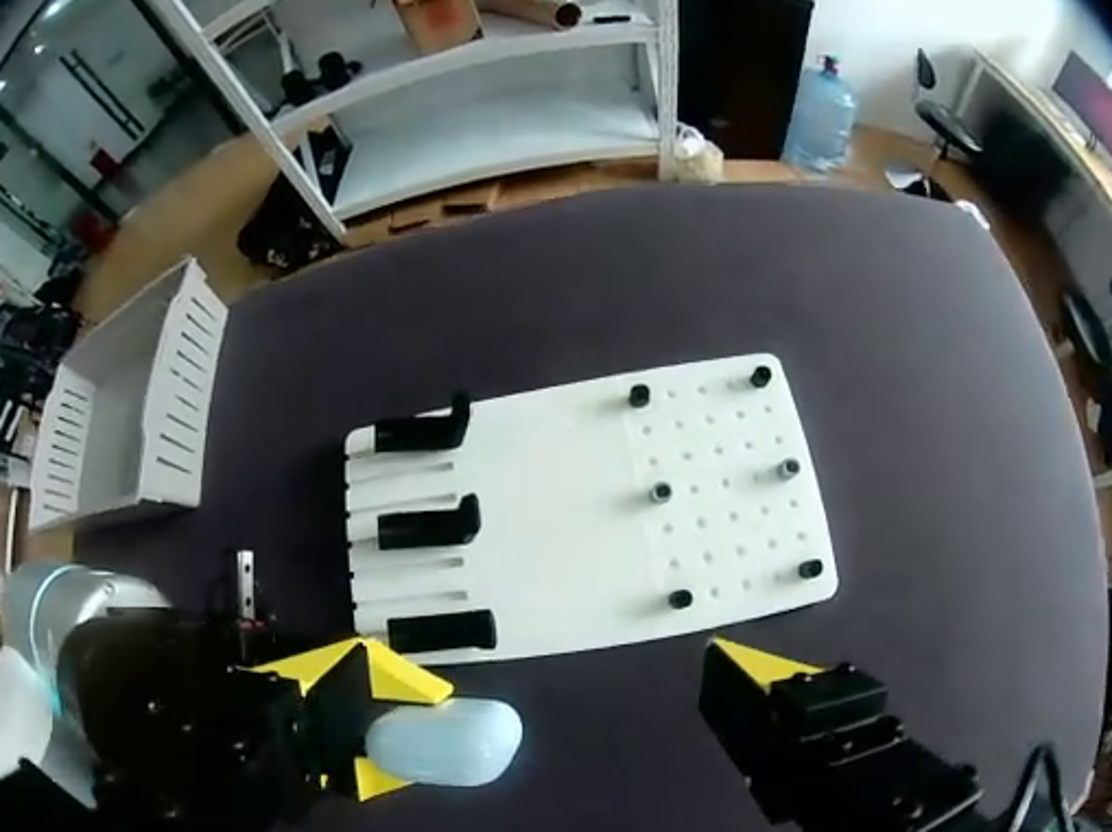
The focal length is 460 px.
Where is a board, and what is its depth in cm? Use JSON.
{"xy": [556, 483], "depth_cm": 27.1}
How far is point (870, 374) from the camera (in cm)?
26.5
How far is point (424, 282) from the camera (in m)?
0.334
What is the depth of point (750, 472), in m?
0.256
